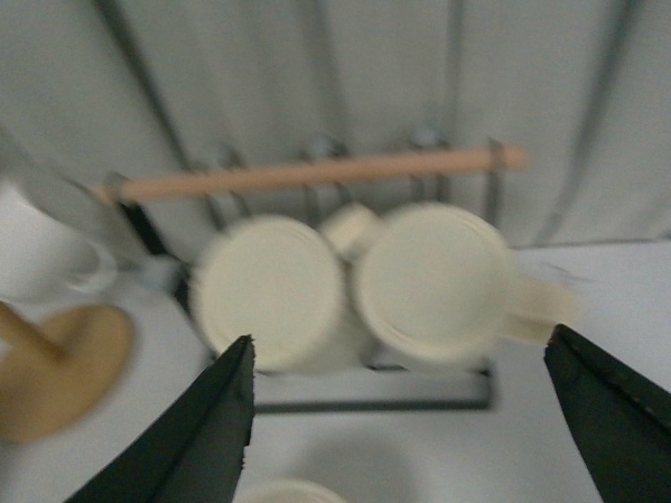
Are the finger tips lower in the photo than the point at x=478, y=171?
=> Yes.
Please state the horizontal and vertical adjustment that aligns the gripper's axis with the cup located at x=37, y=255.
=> Left: 20 cm / down: 8 cm.
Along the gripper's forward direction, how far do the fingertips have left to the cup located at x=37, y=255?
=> 16 cm.
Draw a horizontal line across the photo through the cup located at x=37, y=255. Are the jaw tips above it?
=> No.
